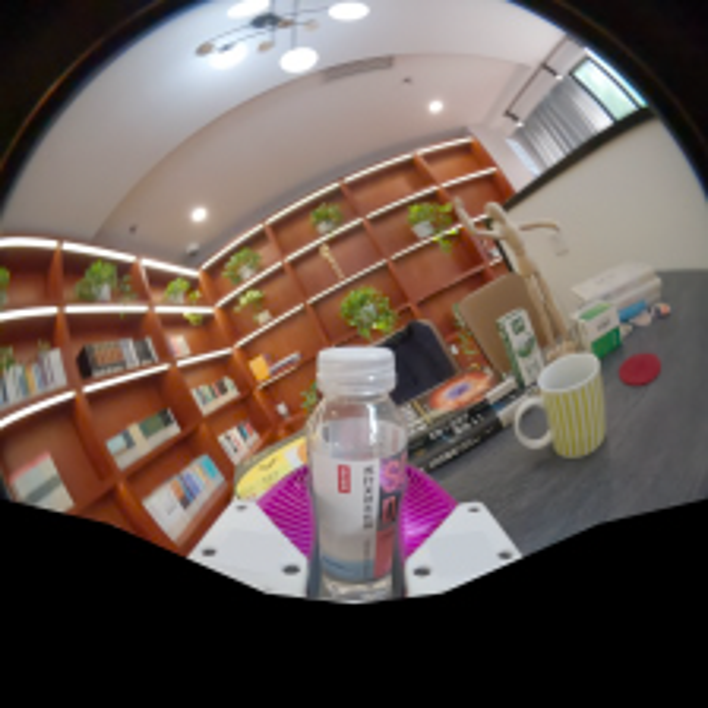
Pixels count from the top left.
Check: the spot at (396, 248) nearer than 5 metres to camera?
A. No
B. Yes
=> B.
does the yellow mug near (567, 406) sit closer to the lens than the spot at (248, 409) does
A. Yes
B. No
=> A.
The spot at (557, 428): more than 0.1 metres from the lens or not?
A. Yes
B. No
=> A.
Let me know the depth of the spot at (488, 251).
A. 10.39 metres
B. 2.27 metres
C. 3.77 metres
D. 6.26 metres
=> B.
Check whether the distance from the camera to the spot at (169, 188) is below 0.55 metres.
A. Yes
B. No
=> B.
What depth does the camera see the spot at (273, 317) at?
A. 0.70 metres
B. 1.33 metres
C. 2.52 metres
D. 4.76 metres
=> C.
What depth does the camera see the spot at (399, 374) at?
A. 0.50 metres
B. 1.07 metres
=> B.
